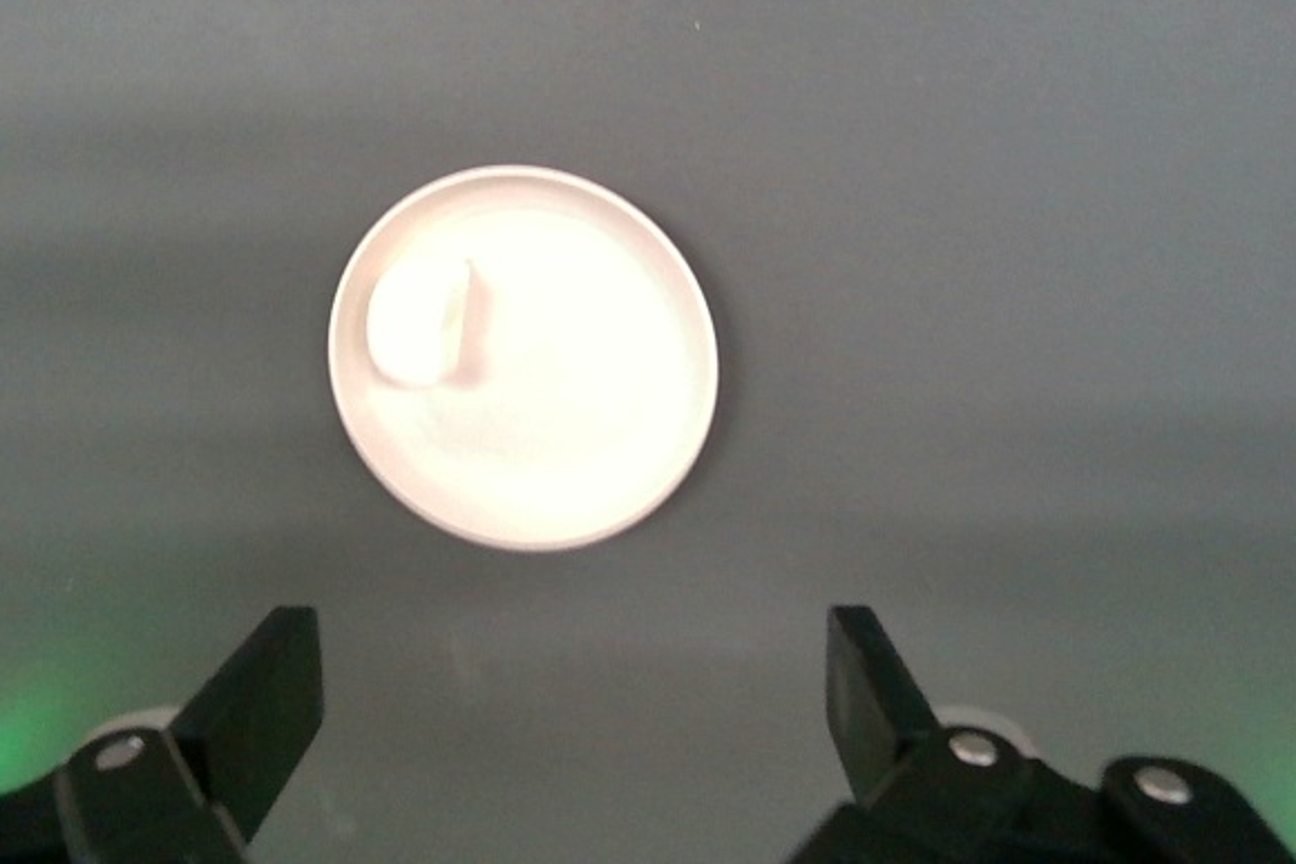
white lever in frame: NO
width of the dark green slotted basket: no dark green slotted basket visible
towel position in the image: not found
